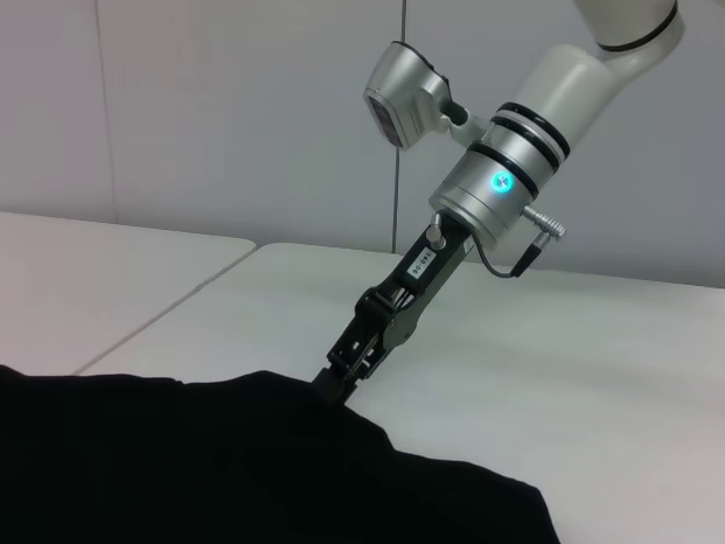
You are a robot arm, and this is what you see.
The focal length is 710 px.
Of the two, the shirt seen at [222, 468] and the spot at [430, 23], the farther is the spot at [430, 23].
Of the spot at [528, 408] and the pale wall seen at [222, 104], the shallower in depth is the spot at [528, 408].
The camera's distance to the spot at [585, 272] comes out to 83 cm.
